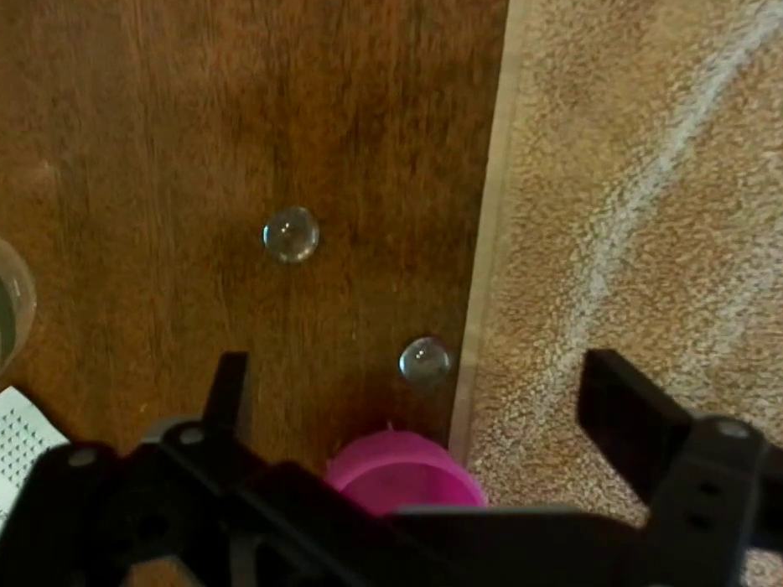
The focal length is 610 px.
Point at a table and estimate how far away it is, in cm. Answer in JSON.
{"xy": [139, 135], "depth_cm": 20.3}
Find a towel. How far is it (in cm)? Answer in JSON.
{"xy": [599, 194], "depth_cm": 20.8}
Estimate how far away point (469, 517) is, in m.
0.095
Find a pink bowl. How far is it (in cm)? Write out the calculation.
Location: (394, 450)
Endpoints: (325, 473), (458, 463)
Apparent size = √((458 - 325)² + (473 - 463)²) = 133 px
True size ≈ 4.6 cm
Distance = focal length × true size / apparent size = 610 × 4.6 / 133 = 21.1 cm
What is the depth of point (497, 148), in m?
0.205
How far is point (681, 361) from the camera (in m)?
0.224
